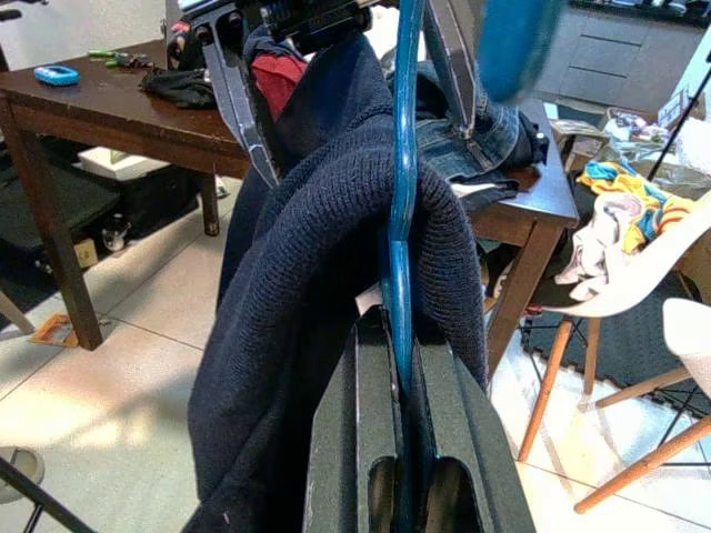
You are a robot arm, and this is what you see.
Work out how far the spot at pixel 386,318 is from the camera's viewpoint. about 0.088m
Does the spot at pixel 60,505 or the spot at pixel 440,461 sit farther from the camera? the spot at pixel 60,505
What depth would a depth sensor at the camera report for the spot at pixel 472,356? about 0.109m
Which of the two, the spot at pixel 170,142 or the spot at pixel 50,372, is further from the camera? the spot at pixel 50,372
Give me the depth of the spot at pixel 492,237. about 0.719m
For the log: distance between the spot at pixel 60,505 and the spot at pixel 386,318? about 1.008m
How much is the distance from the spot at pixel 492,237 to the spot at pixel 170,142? about 0.567m
